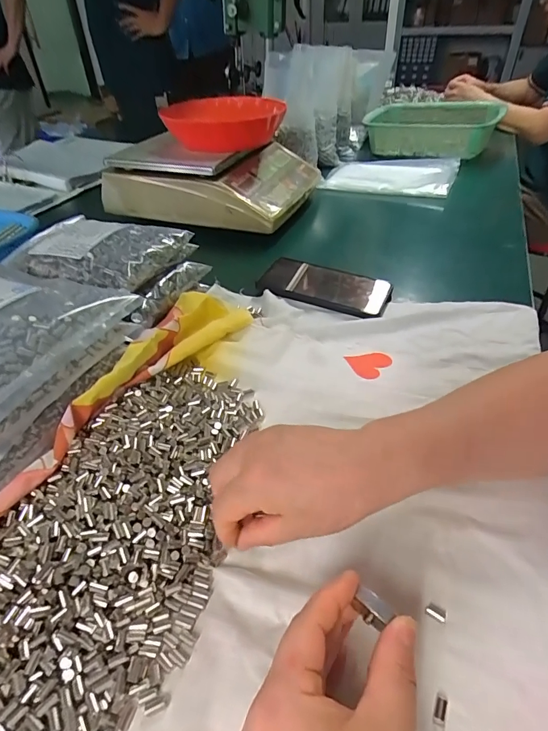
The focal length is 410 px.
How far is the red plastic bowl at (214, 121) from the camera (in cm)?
72.0
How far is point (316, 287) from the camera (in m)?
0.522
